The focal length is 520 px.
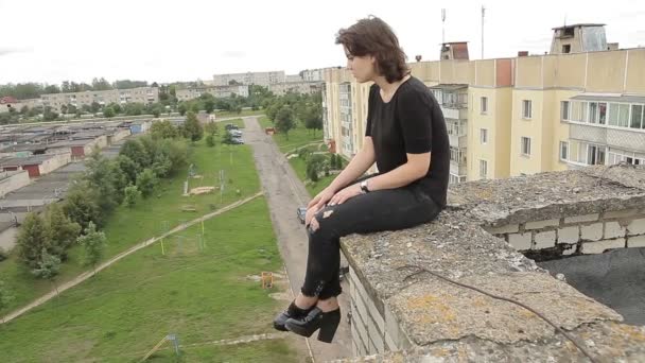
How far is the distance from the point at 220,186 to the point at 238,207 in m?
6.33

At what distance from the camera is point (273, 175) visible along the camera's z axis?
1626 inches

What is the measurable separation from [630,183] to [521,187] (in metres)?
0.80

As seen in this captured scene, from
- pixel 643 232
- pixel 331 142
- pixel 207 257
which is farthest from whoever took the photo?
pixel 331 142

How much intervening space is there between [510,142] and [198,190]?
2267 cm

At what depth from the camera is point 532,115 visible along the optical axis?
19062 millimetres

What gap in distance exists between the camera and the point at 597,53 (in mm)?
16297

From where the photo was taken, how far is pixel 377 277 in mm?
2615

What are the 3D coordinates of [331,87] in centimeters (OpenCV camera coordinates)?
(79, -821, 4538)

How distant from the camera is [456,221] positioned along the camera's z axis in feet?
10.9

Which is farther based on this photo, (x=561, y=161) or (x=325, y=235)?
(x=561, y=161)

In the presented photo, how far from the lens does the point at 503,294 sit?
231cm

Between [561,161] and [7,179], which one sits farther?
[7,179]

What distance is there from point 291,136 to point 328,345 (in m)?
49.8

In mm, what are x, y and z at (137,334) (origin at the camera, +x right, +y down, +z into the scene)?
(-5982, 4954, 16766)

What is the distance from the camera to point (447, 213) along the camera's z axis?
3482 millimetres

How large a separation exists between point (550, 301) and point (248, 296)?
17.4 m

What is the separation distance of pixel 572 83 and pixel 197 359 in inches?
584

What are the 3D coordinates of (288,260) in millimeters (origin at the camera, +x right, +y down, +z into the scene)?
(-1497, 3432, 22531)

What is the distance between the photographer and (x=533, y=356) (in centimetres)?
190

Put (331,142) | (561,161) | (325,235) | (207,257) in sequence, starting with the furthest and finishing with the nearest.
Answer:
(331,142), (207,257), (561,161), (325,235)

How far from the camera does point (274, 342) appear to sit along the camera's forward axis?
1555cm

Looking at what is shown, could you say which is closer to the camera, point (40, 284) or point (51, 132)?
point (40, 284)
